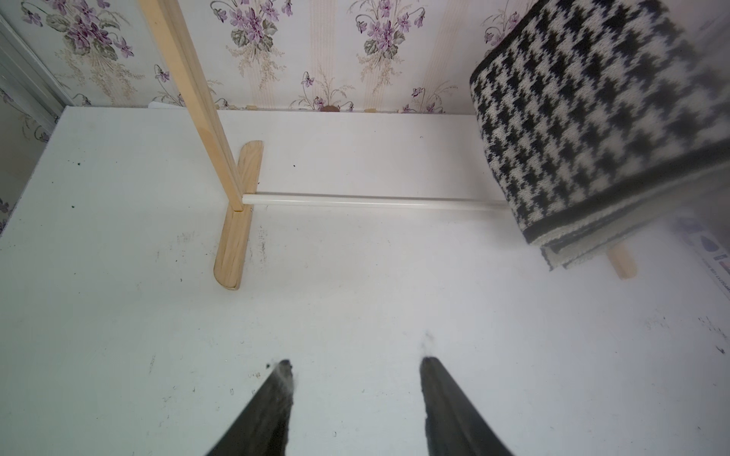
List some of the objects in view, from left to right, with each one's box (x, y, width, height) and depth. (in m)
- wooden garment rack: [139, 0, 497, 290]; 0.172 m
- black white houndstooth scarf: [470, 0, 260, 266]; 0.222 m

